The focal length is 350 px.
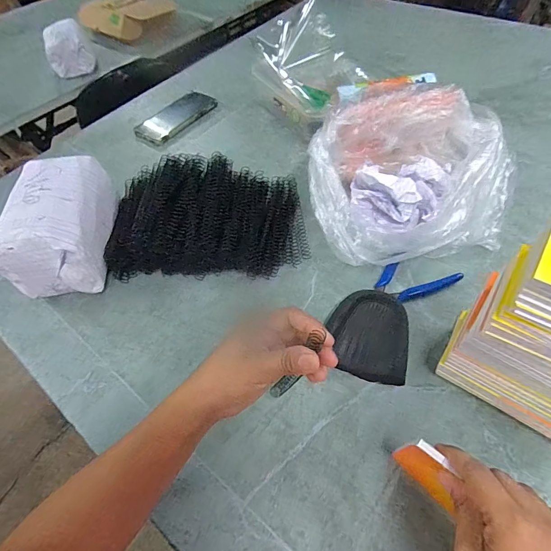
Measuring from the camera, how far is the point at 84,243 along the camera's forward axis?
0.43 m

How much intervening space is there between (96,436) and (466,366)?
1.296ft

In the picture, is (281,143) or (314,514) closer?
(314,514)

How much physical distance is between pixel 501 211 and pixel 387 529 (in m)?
0.40

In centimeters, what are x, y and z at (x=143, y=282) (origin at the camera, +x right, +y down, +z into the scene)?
(-18.5, 0.9, 49.3)

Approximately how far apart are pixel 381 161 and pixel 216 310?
33.1cm

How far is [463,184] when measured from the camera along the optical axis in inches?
16.58

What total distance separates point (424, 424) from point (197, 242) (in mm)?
358

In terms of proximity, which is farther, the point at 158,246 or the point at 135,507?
the point at 158,246

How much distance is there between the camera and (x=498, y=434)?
346 millimetres

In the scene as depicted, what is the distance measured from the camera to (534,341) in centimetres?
26.0

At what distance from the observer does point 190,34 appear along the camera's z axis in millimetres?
1399

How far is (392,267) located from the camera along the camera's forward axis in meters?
0.47

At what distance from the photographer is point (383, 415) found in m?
0.37

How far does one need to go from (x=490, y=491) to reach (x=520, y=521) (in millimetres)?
21

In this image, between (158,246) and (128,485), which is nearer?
(128,485)

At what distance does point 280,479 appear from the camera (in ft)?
1.13

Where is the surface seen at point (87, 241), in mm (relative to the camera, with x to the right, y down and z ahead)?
(-234, -43, 438)

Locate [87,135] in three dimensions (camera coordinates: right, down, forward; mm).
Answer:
(-398, -296, 742)

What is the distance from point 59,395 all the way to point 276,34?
2.442 ft

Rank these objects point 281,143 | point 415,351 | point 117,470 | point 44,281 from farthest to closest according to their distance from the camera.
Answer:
point 281,143 > point 44,281 > point 415,351 > point 117,470

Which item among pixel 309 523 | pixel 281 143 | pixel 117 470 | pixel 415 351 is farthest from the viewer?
pixel 281 143

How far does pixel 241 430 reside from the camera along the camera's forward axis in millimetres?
373
